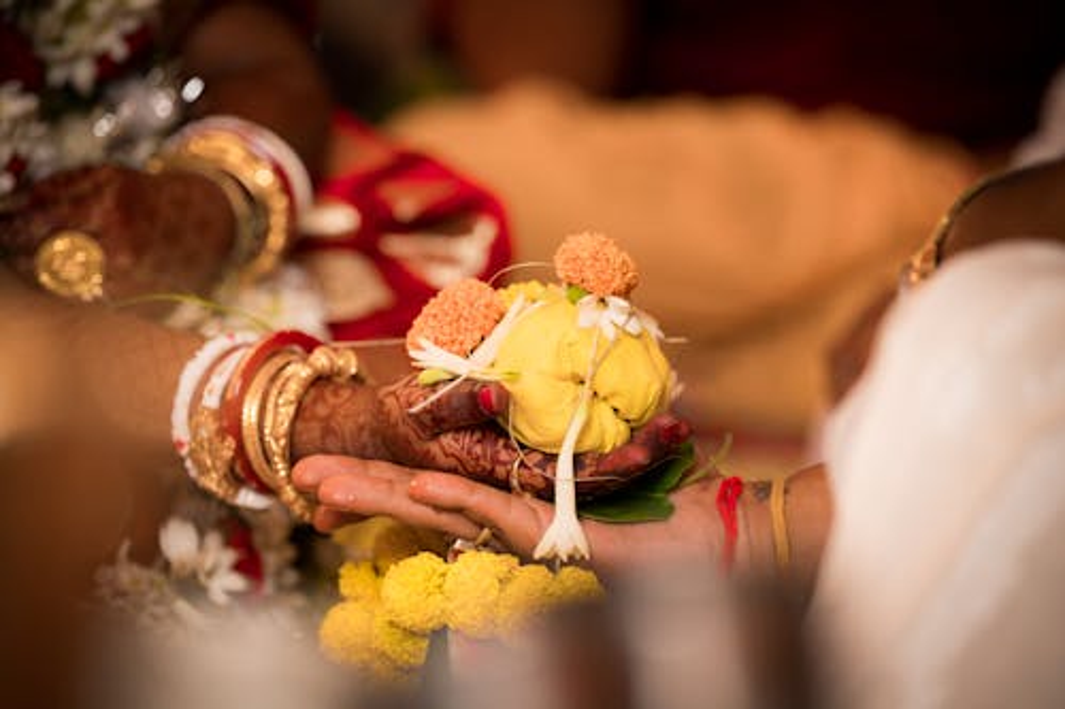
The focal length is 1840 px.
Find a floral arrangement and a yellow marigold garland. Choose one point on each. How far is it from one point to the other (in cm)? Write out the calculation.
Floral arrangement: pixel (556, 360), depth: about 77.3 cm
Yellow marigold garland: pixel (439, 603), depth: about 78.6 cm
Gap in the image plane: about 11.5 cm
Depth gap = 78.6 - 77.3 = 1.3 cm
Total distance = sqrt(gap in the image plane^2 + depth gap^2) = sqrt(11.5^2 + 1.3^2) = 11.6 cm
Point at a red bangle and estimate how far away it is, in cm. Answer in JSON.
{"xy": [241, 392], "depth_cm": 86.1}
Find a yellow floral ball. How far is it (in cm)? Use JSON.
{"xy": [565, 371], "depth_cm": 77.3}
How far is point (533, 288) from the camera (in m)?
0.80
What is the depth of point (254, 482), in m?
0.88
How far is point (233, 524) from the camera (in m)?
0.94
